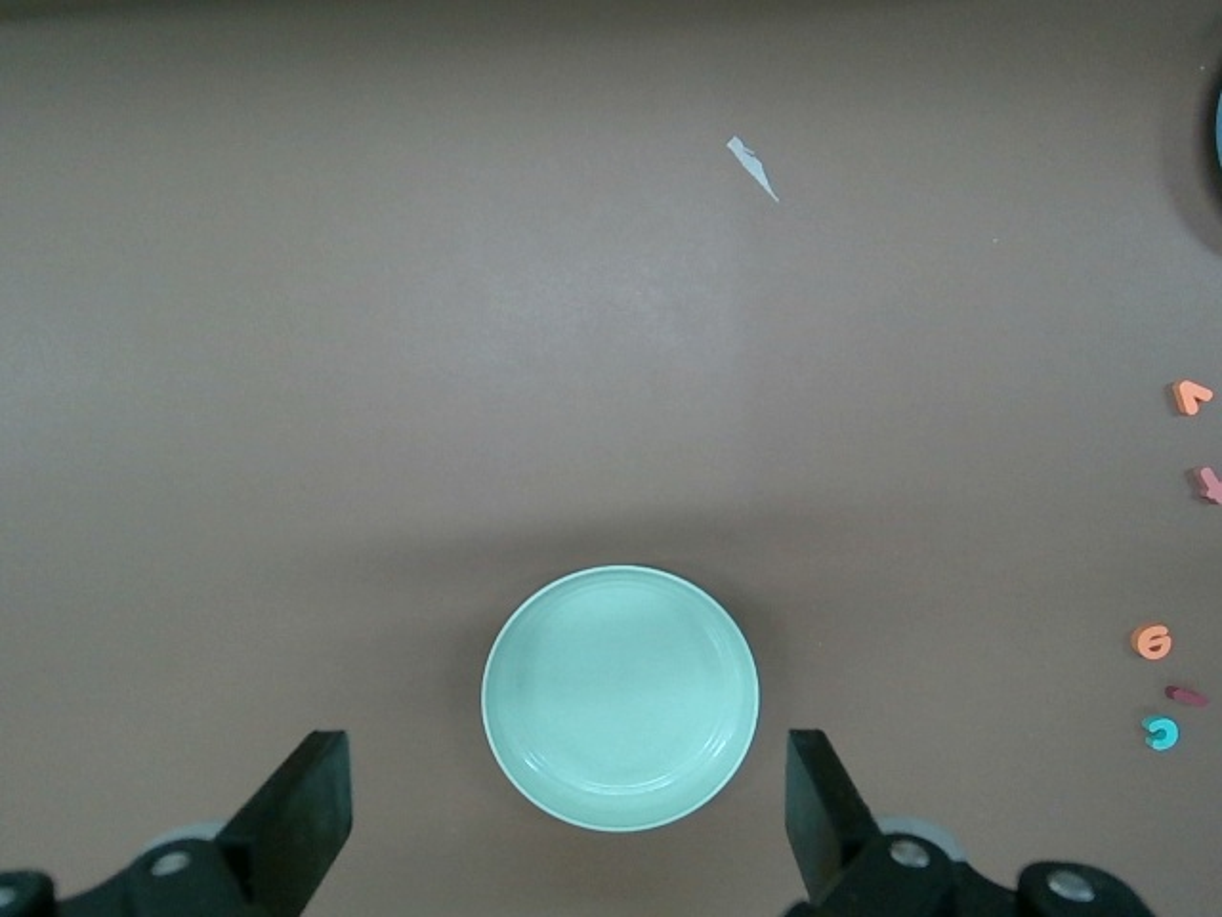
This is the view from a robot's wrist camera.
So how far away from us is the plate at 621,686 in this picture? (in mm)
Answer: Around 543 mm.
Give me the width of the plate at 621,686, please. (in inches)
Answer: Just about 7.7 in.
